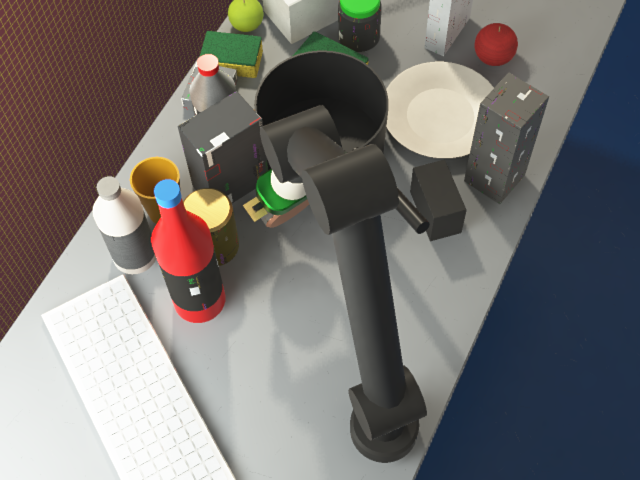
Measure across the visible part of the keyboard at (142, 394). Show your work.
Actual span ≈ 12.9 cm
Opposite edges: (93, 421), (178, 375)
Span in the image = √((178 - 93)² + (421 - 375)²) = 97 px
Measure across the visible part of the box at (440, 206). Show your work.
Actual span ≈ 11.2 cm
Opposite edges: (424, 165), (452, 235)
Span in the image = √((452 - 424)² + (235 - 165)²) = 75 px
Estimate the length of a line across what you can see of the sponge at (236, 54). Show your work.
Actual span ≈ 9.9 cm
Opposite edges: (201, 51), (260, 57)
Span in the image = √((260 - 201)² + (57 - 51)²) = 59 px
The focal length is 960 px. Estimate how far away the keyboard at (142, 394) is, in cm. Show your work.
Depth = focal length × actual span / span in the image = 960 × 12.9 / 97 = 127.7 cm
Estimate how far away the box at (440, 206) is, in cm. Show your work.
Depth = focal length × actual span / span in the image = 960 × 11.2 / 75 = 143.4 cm
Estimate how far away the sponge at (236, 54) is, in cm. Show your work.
Depth = focal length × actual span / span in the image = 960 × 9.9 / 59 = 161.1 cm
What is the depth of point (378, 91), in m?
1.467
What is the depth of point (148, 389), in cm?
131.9
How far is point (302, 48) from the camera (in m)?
1.584
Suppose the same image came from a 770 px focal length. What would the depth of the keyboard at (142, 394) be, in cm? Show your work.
Depth = focal length × actual span / span in the image = 770 × 12.9 / 97 = 102.4 cm
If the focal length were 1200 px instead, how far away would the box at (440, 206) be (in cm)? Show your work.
Depth = focal length × actual span / span in the image = 1200 × 11.2 / 75 = 179.2 cm
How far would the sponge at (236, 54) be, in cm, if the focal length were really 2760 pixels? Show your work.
Depth = focal length × actual span / span in the image = 2760 × 9.9 / 59 = 463.1 cm
